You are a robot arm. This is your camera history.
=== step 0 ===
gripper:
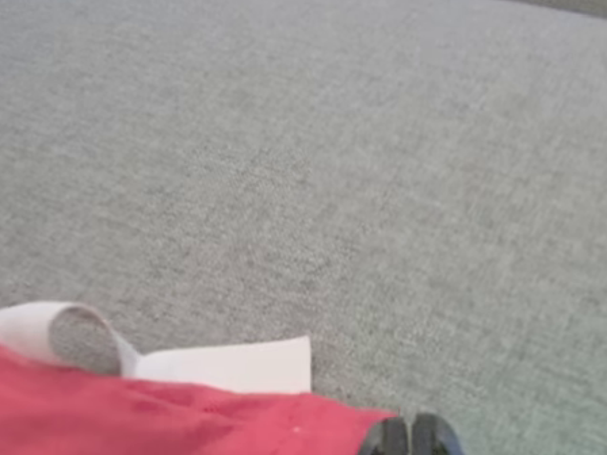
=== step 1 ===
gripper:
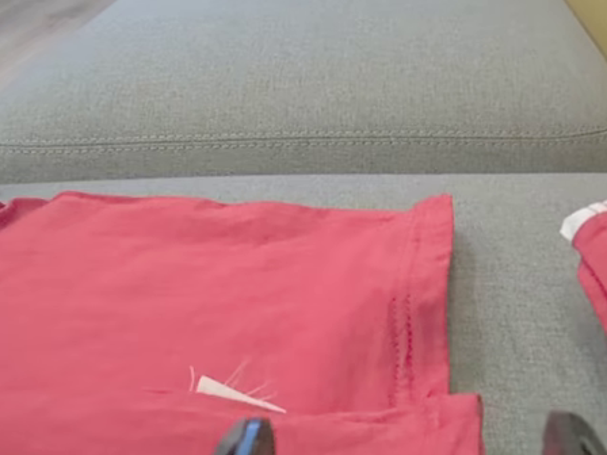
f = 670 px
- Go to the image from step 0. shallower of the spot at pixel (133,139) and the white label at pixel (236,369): The white label at pixel (236,369)
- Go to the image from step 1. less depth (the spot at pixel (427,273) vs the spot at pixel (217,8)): The spot at pixel (427,273)
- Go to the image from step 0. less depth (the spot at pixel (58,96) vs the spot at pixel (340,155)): The spot at pixel (340,155)
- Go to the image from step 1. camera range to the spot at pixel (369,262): 24.2 cm
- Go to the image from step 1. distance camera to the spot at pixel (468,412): 16.6 cm
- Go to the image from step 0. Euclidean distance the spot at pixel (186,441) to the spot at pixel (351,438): 2.9 cm
